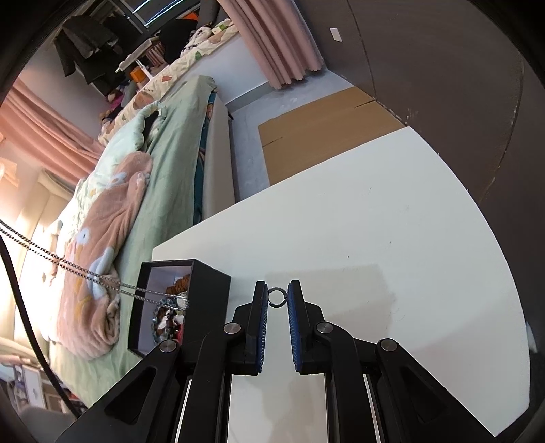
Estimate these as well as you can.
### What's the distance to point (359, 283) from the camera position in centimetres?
~17 cm

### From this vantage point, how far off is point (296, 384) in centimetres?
~15 cm

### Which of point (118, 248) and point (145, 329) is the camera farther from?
point (118, 248)

